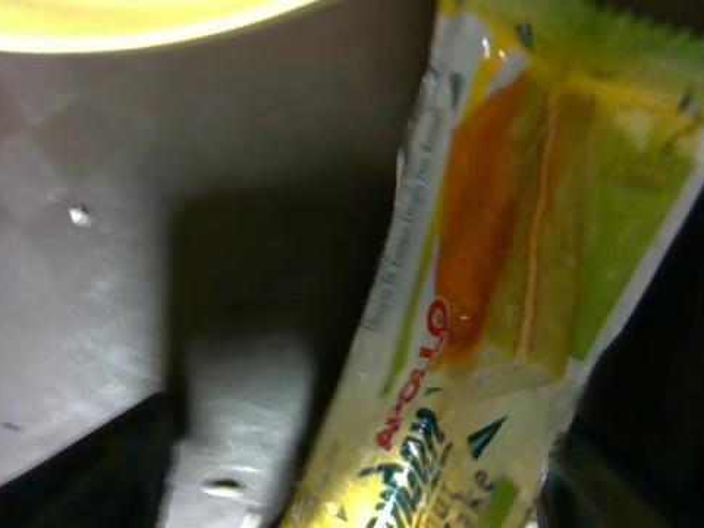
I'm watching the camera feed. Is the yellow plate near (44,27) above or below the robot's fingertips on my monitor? above
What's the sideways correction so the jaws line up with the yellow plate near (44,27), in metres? left by 0.048 metres
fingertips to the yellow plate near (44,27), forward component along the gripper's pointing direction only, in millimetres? 12 millimetres
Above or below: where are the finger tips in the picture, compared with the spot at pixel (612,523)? above
